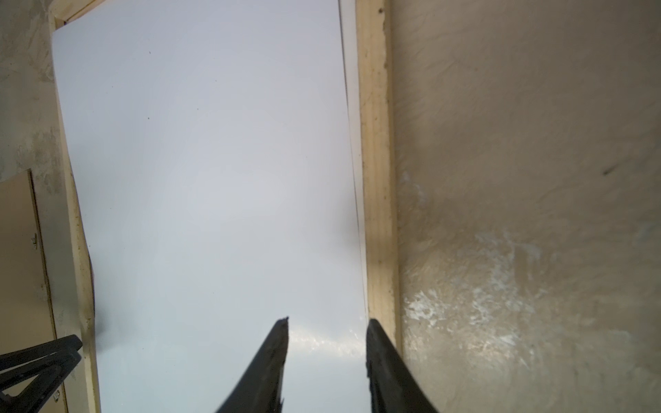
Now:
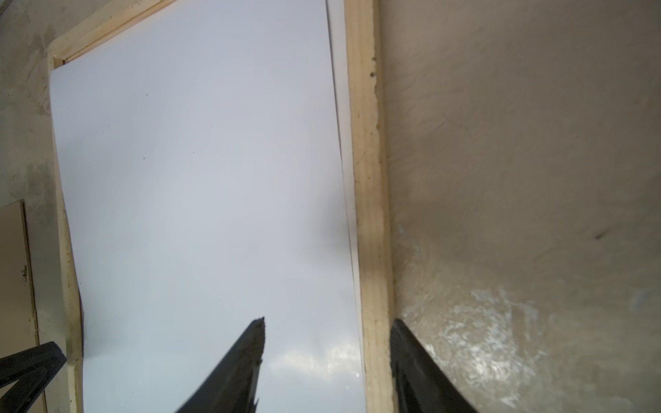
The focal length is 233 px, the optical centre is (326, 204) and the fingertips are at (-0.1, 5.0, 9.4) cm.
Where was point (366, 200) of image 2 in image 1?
[372, 142]
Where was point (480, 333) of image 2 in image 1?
[482, 275]
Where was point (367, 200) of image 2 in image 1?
[373, 142]
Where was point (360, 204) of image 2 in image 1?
[367, 147]
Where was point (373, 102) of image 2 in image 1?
[380, 40]
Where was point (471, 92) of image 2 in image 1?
[482, 30]
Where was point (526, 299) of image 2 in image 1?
[530, 239]
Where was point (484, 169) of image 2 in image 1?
[492, 110]
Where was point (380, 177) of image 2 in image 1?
[386, 118]
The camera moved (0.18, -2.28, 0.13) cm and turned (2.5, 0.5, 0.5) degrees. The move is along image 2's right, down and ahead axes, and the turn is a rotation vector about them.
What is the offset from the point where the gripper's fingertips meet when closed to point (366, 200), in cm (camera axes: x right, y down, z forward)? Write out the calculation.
Match in image 1: (372, 142)
Lens distortion: small, but non-square pixels can throw off triangulation
Depth ~ 13.0 cm
Right of the camera = (x - centre x) * depth / focal length = (366 - 326) * 13.0 / 233 = 2.2 cm
Down from the camera = (y - centre y) * depth / focal length = (200 - 204) * 13.0 / 233 = -0.2 cm
From the fingertips = (right, down, depth) - fingertips = (2.2, -0.2, 13.0) - (-0.1, 5.0, 9.4) = (2.3, -5.2, 3.6) cm
Between the fingers? no
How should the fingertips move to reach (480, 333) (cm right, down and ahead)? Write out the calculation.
Match in image 1: (482, 275)
Lens distortion: small
With the camera's turn undone = (482, 275) rotated by (-2.5, -0.5, -0.5) degrees = (482, 284)
Parallax in y = 284 - 333 = -49 px
Pixels from centre = 284 - 204 = 80 px
Depth = (focal length * move down - pixels from centre * move ahead) / parallax = (233 * (-2.28) - 80 * 0.13) / (-49) = (-531.24 - 10.4) / (-49) = -541.64 / (-49) = 11.1 cm
Right of the camera ~ 7.4 cm
Down from the camera ~ 5.8 cm
From the fingertips = (right, down, depth) - fingertips = (7.4, 5.8, 11.1) - (-0.1, 5.0, 9.4) = (7.5, 0.8, 1.7) cm
Between the fingers? no
